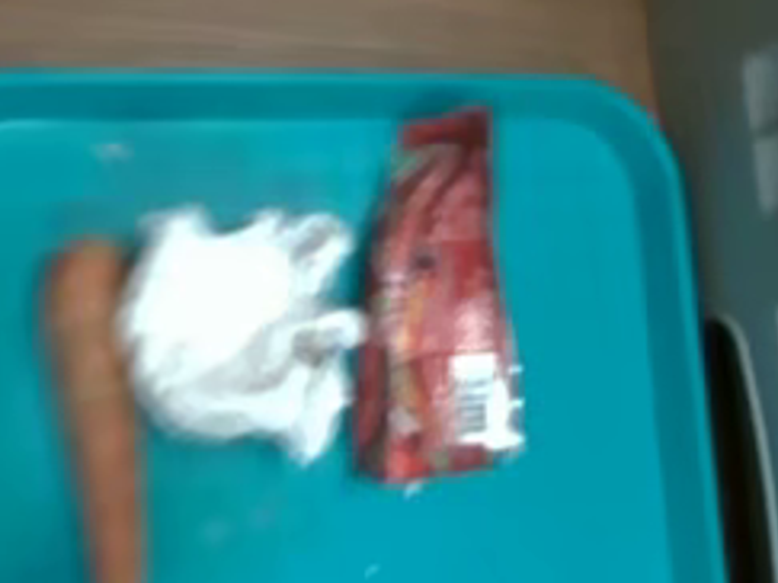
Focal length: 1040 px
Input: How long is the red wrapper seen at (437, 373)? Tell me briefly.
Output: 12.6 centimeters or so.
